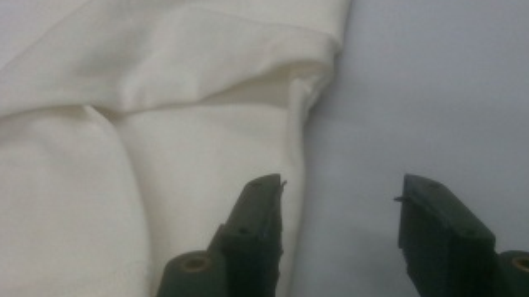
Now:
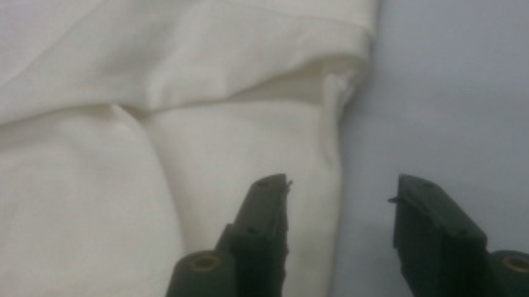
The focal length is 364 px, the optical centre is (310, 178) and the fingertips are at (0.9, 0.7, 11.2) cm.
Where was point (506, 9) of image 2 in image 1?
[467, 19]
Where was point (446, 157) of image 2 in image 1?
[408, 159]
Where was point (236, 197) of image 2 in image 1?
[202, 197]
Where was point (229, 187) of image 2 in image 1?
[197, 187]
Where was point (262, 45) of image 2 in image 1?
[233, 51]
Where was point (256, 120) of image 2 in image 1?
[225, 123]
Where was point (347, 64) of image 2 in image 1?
[313, 69]
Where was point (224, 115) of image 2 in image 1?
[195, 118]
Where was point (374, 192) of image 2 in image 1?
[338, 193]
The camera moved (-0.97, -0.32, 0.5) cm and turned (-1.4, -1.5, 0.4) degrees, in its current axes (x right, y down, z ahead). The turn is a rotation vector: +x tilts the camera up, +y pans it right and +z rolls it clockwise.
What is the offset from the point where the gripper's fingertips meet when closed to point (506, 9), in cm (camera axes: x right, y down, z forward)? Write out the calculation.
Match in image 1: (467, 19)
Lens distortion: small
Without the rotation = (467, 19) rotated by (1.4, 1.5, -0.4) degrees = (479, 5)
Disparity in x = 479 - 506 = -27 px
Pixels from centre = 479 - 310 = 169 px
Depth = (focal length * move right - pixels from centre * move ahead) / disparity = (364 * (-0.97) - 169 * 0.5) / (-27) = (-353.08 - 84.5) / (-27) = -437.58 / (-27) = 16.2 cm
Right of the camera = (x - centre x) * depth / focal length = (506 - 310) * 16.2 / 364 = 8.7 cm
Down from the camera = (y - centre y) * depth / focal length = (9 - 178) * 16.2 / 364 = -7.5 cm
From the fingertips = (right, down, depth) - fingertips = (8.7, -7.5, 16.2) - (0.9, 0.7, 11.2) = (7.8, -8.2, 5.0) cm
Between the fingers? no
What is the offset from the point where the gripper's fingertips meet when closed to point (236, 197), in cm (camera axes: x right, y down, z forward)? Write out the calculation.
Match in image 1: (202, 197)
Lens distortion: small
Without the rotation = (202, 197) rotated by (1.4, 1.5, -0.4) degrees = (212, 189)
Disparity in x = 212 - 236 = -24 px
Pixels from centre = 212 - 310 = -98 px
Depth = (focal length * move right - pixels from centre * move ahead) / disparity = (364 * (-0.97) - (-98) * 0.5) / (-24) = (-353.08 - (-49)) / (-24) = -304.08 / (-24) = 12.7 cm
Right of the camera = (x - centre x) * depth / focal length = (236 - 310) * 12.7 / 364 = -2.6 cm
Down from the camera = (y - centre y) * depth / focal length = (197 - 178) * 12.7 / 364 = 0.7 cm
From the fingertips = (right, down, depth) - fingertips = (-2.6, 0.7, 12.7) - (0.9, 0.7, 11.2) = (-3.5, 0.0, 1.5) cm
Between the fingers? maybe
